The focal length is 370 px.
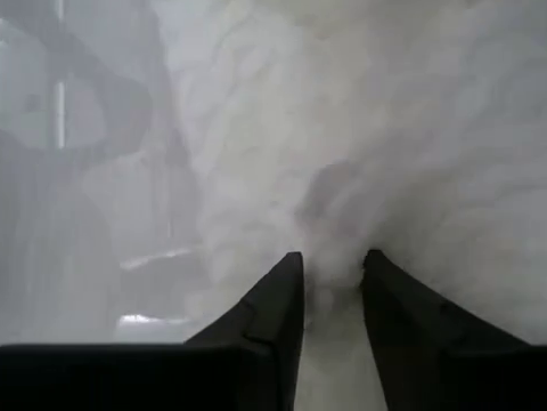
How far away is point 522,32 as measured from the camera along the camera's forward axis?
4.07 inches

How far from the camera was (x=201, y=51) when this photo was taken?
16.3 centimetres

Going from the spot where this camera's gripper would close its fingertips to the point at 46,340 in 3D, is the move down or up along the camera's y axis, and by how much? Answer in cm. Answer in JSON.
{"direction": "down", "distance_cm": 4.6}

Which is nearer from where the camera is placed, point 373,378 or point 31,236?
point 373,378

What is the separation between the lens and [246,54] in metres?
0.148

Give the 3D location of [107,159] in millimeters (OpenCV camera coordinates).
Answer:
(-82, -23, 188)

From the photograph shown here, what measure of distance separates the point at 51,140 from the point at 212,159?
0.380 ft

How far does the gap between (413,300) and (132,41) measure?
0.615 feet

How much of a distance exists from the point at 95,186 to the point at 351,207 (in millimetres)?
135

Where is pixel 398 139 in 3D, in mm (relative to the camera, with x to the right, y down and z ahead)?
(40, -21, 115)

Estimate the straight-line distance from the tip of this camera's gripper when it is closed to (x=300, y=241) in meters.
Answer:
0.020

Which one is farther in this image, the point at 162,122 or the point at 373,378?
the point at 162,122

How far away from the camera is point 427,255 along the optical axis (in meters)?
0.108

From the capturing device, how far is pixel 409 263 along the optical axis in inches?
4.30

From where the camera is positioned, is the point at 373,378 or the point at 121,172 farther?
the point at 121,172

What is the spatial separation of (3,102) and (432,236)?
0.256 metres

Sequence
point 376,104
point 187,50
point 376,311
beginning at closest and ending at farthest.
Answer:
point 376,311, point 376,104, point 187,50

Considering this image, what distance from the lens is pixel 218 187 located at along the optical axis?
5.72 inches

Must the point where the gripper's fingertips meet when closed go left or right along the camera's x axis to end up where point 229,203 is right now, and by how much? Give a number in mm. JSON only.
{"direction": "left", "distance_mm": 34}

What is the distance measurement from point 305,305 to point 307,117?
0.213 feet

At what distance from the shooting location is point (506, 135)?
0.335 feet

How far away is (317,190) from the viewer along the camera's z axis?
0.404 ft

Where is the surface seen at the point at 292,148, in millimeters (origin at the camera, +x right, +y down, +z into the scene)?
(7, -20, 131)

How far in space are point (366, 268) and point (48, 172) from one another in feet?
0.609

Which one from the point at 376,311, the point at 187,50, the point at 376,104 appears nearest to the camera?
the point at 376,311

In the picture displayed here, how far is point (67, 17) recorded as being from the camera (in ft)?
0.723

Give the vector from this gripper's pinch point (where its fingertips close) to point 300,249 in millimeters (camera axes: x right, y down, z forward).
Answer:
(-9, -4, 16)
